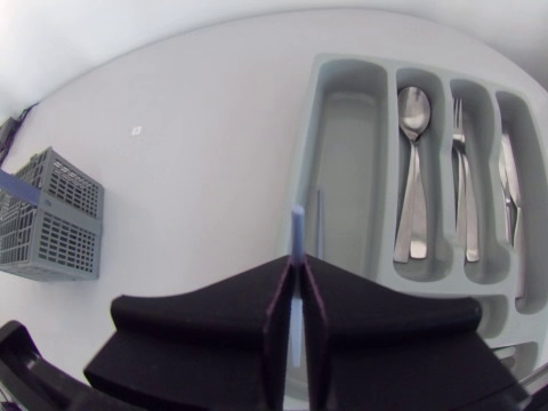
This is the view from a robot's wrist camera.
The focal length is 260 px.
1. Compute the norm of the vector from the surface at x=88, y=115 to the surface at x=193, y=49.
0.27 m.
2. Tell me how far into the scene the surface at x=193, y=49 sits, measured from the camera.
0.41 m.
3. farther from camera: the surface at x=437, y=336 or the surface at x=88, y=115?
The surface at x=88, y=115.
